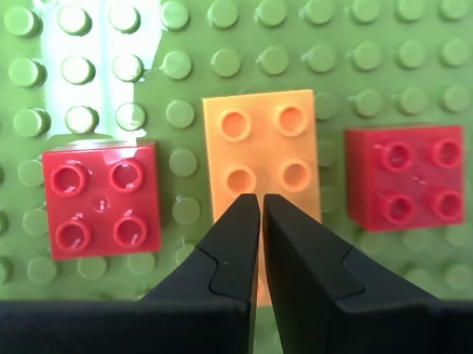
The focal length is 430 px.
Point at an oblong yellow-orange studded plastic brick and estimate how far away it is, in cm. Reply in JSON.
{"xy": [258, 135], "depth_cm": 12.4}
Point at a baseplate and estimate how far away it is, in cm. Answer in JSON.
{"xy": [54, 11], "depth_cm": 13.8}
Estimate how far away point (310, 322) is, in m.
0.069
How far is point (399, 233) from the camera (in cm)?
15.4
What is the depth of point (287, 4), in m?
0.144
